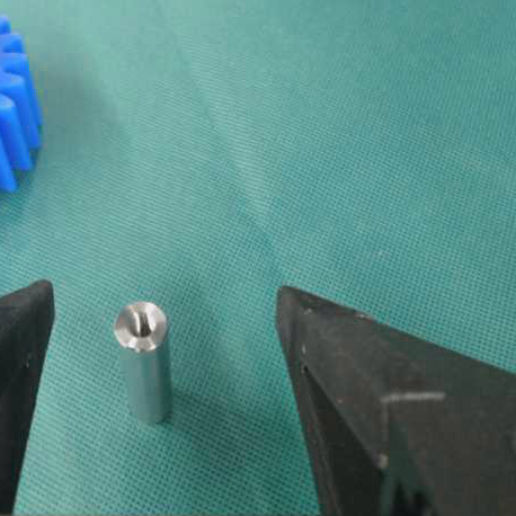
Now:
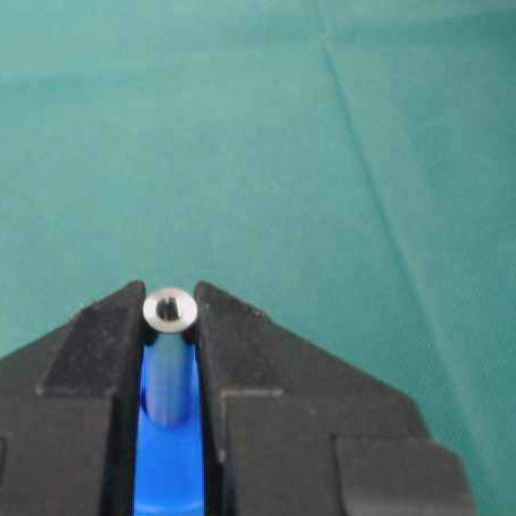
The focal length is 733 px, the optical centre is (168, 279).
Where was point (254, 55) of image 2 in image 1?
out of view
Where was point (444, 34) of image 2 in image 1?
out of view
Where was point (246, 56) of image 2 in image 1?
out of view
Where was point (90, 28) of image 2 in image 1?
out of view
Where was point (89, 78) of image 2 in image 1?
out of view
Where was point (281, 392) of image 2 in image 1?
on the gripper
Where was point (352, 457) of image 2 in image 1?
on the gripper
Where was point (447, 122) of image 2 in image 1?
out of view
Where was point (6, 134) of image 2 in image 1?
out of view
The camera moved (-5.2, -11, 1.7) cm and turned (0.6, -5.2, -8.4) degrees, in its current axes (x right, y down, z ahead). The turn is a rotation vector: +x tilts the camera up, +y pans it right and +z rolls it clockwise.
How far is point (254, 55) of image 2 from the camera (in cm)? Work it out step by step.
In image 1: out of view, so can't triangulate
Estimated depth ≈ 32.5 cm
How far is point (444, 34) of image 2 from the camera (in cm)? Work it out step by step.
In image 1: out of view, so can't triangulate
Estimated depth ≈ 32.9 cm
